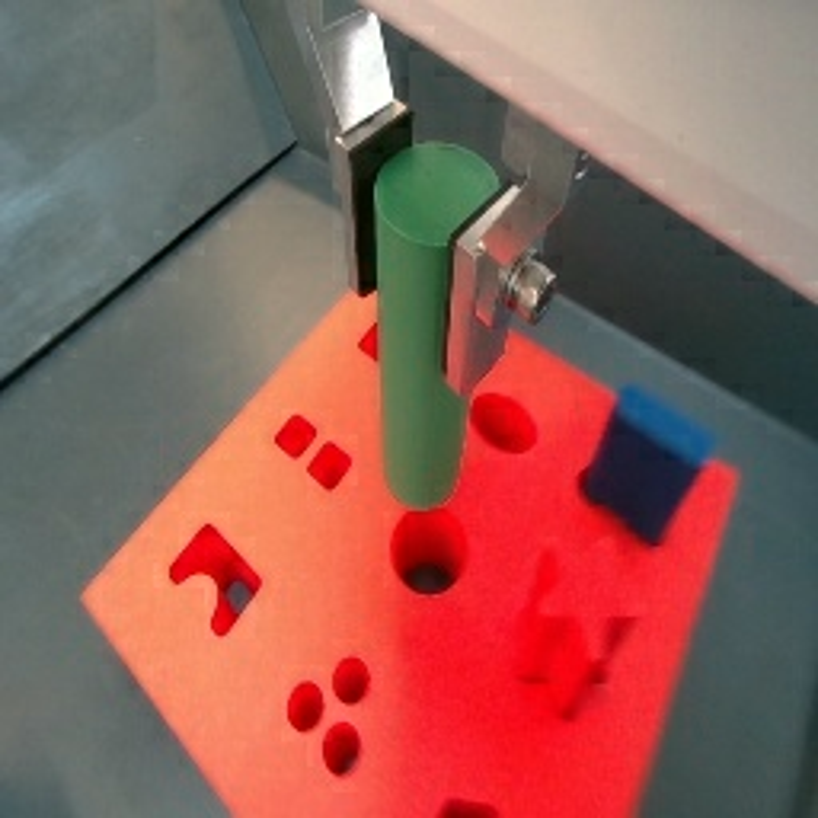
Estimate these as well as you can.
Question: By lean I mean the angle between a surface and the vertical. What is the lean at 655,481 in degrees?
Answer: approx. 3 deg

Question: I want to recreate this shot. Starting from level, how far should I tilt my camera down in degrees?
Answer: approx. 52 deg

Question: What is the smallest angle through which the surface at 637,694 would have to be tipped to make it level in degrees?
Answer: approx. 2 deg

